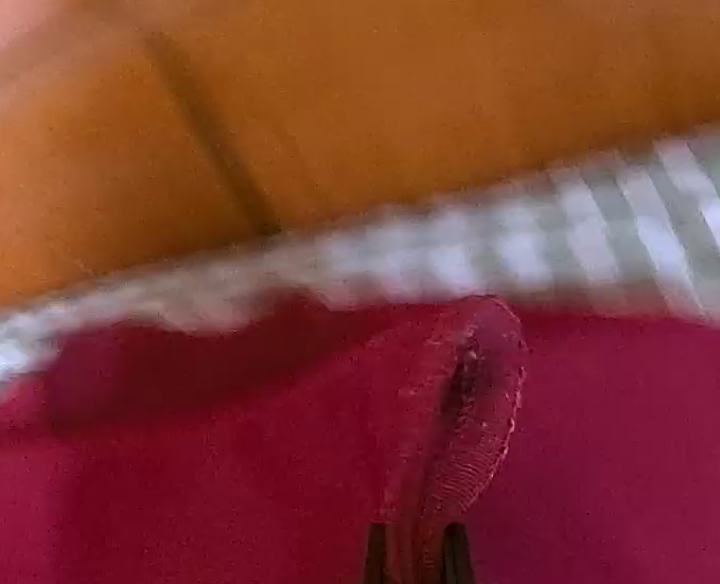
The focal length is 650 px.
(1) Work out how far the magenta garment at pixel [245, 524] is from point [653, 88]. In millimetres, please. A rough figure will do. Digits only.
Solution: 290
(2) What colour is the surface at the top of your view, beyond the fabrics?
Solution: It is orange-brown.
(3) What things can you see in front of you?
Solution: I can see a magenta-red fabric, a pale grey-green and white patterned cloth, an orange-brown surface with a dark line across it, and the dark tips of my gripper.
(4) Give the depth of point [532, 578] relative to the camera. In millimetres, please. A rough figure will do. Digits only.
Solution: 169
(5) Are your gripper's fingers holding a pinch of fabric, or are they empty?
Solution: They are holding a pinched fold of fabric.
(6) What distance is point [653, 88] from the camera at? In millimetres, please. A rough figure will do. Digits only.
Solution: 312
